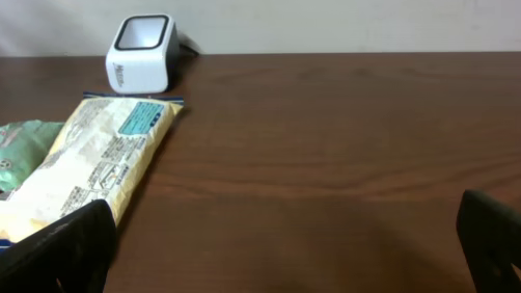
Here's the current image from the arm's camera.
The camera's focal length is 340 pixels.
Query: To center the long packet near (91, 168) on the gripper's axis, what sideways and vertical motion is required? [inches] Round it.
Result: You'd move 7 inches left and 5 inches down.
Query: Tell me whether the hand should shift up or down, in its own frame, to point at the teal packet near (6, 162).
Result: Move down.
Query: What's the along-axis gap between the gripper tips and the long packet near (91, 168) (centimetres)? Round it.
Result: About 19 centimetres, forward only.
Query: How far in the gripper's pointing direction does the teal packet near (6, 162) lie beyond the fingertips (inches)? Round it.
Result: Approx. 8 inches.
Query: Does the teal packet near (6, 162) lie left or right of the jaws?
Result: Hmm, left.
